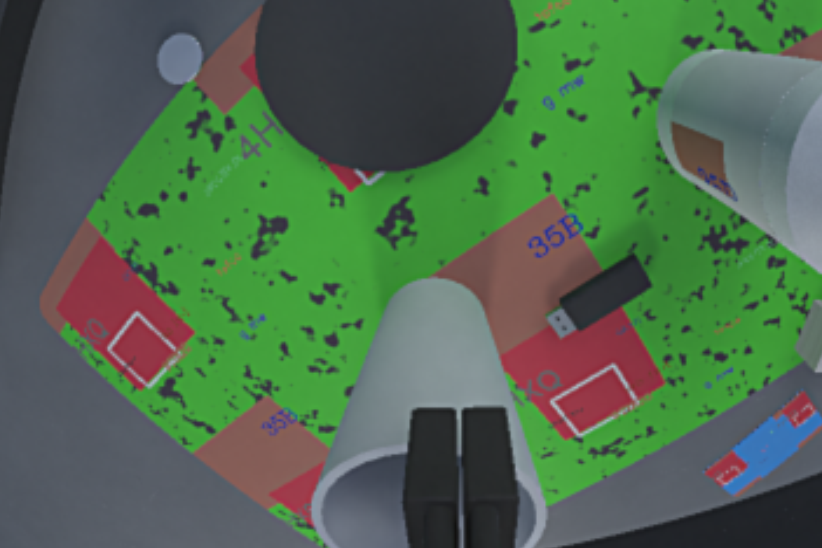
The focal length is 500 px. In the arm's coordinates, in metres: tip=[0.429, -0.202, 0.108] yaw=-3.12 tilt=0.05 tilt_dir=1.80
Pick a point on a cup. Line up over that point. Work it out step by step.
Cup: at (401, 378)
Where the gripper would land: (452, 230)
Error right in the picture ≈ -0.016 m
Error up in the picture ≈ -0.016 m
Picture right, in the arm's axes = (cos(yaw), sin(yaw)) = (cos(-3.12), sin(-3.12)) = (-1.000, -0.022)
Picture up, in the arm's axes = (-sin(yaw), cos(yaw)) = (0.022, -1.000)
Move = error right × picture right + error up × picture up = -0.016 × (-1.000, -0.022) + (-0.016) × (0.022, -1.000) = (0.016, 0.016) m
Target = tip + move = (0.429, -0.202) + (0.016, 0.016) = (0.445, -0.186) m
Length of the move = √(0.016² + 0.016²) = 0.023 m
Lined up already (within 0.02 m)? 0.023 ≥ 0.02, so no
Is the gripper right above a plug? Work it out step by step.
Plug: at (600, 296)
Where the gripper would land: (452, 230)
Error right in the picture ≈ 0.065 m
Error up in the picture ≈ -0.029 m
Picture right, in the arm's axes = (cos(yaw), sin(yaw)) = (cos(-3.12), sin(-3.12)) = (-1.000, -0.022)
Picture up, in the arm's axes = (-sin(yaw), cos(yaw)) = (0.022, -1.000)
Move = error right × picture right + error up × picture up = 0.065 × (-1.000, -0.022) + (-0.029) × (0.022, -1.000) = (-0.066, 0.028) m
Target = tip + move = (0.429, -0.202) + (-0.066, 0.028) = (0.363, -0.174) m
Length of the move = √((-0.066)² + 0.028²) = 0.072 m
Lined up (within 0.02 m)? 0.072 ≥ 0.02, so no
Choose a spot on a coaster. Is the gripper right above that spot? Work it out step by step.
Coaster: at (385, 48)
Where the gripper would land: (452, 230)
Error right in the picture ≈ -0.022 m
Error up in the picture ≈ 0.077 m
Picture right, in the arm's axes = (cos(yaw), sin(yaw)) = (cos(-3.12), sin(-3.12)) = (-1.000, -0.022)
Picture up, in the arm's axes = (-sin(yaw), cos(yaw)) = (0.022, -1.000)
Move = error right × picture right + error up × picture up = -0.022 × (-1.000, -0.022) + 0.077 × (0.022, -1.000) = (0.024, -0.077) m
Target = tip + move = (0.429, -0.202) + (0.024, -0.077) = (0.453, -0.279) m
Length of the move = √(0.024² + (-0.077)²) = 0.081 m
Lined up (within 0.02 m)? 0.081 ≥ 0.02, so no
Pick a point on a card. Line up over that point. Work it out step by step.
Card: at (766, 446)
Where the gripper would land: (452, 230)
Error right in the picture ≈ 0.208 m
Error up in the picture ≈ -0.147 m
Picture right, in the arm's axes = (cos(yaw), sin(yaw)) = (cos(-3.12), sin(-3.12)) = (-1.000, -0.022)
Picture up, in the arm's axes = (-sin(yaw), cos(yaw)) = (0.022, -1.000)
Move = error right × picture right + error up × picture up = 0.208 × (-1.000, -0.022) + (-0.147) × (0.022, -1.000) = (-0.211, 0.142) m
Target = tip + move = (0.429, -0.202) + (-0.211, 0.142) = (0.218, -0.060) m
Length of the move = √((-0.211)² + 0.142²) = 0.254 m
Lined up already (within 0.02 m)? 0.254 ≥ 0.02, so no
